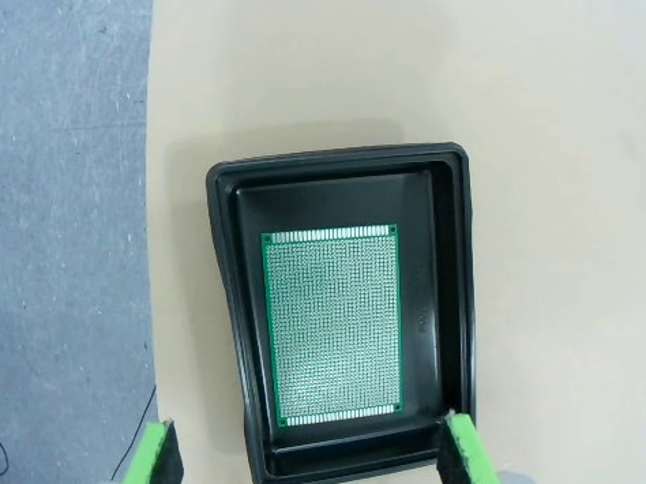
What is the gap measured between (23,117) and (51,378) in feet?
2.13

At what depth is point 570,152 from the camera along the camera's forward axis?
12.02 inches

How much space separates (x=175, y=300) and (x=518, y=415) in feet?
0.81

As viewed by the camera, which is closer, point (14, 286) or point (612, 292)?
point (612, 292)

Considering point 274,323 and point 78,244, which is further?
point 78,244

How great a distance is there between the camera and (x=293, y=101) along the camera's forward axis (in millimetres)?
272

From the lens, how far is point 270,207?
270mm

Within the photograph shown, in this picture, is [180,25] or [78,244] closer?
[180,25]

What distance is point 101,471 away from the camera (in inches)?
44.13

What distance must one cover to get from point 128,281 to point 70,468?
0.56 meters

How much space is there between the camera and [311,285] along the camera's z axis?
280mm

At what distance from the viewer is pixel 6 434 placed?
1.06 m

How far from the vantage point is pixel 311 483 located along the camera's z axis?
0.27 m

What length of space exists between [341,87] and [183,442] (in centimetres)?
23.4

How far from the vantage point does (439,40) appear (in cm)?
28.3

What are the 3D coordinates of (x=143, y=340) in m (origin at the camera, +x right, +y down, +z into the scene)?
(-0.430, 0.231, 1.107)

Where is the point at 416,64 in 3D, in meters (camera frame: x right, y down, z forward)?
(0.057, -0.108, 0.282)

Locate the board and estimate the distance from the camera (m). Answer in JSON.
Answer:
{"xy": [333, 327], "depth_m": 0.285}
